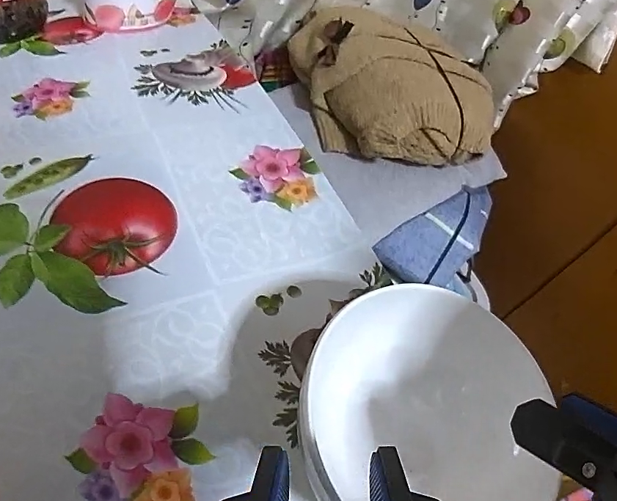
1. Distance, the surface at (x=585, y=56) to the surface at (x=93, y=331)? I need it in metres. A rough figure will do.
0.84 m
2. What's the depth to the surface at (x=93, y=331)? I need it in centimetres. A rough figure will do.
18 cm
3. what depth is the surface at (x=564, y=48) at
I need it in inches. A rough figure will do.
25 in
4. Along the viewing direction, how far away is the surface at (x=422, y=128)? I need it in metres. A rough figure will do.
0.51 m
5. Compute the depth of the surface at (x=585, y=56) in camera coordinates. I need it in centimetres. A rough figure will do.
65 cm
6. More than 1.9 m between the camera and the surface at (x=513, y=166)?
no
